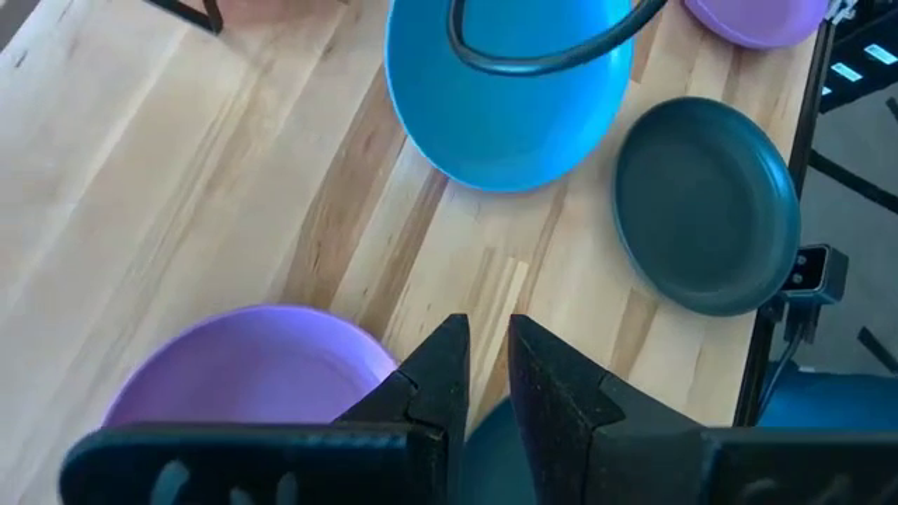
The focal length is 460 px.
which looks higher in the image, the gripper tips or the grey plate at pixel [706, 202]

The grey plate at pixel [706, 202].

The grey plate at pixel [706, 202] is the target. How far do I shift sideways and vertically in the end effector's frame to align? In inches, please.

Right: 9.0 in, down: 1.6 in.

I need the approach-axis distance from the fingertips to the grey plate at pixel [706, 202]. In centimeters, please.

32.0 cm.

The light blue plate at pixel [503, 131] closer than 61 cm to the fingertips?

Yes.

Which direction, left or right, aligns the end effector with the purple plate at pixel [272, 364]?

Left.

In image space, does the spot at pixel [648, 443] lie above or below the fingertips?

Below.

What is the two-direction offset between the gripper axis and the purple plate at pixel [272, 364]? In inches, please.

Left: 5.3 in, down: 4.7 in.

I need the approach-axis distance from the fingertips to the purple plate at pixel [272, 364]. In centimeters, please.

17.0 cm.

